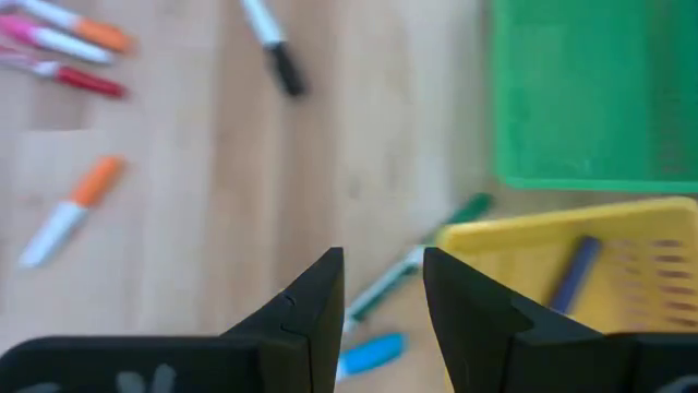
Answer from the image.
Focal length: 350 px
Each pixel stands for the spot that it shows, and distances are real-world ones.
The estimated distance from the point at <387, 209> to the point at <81, 118> is 218 millimetres.
The camera sees the point at <574, 181> at a depth of 156 millimetres.
Taking depth into account, the point at <381, 354> and the point at <528, 78> are 187 millimetres apart.
The distance between the lens and the point at <387, 209> is 216 millimetres.
From the lens, the point at <122, 92> is about 240 millimetres away.
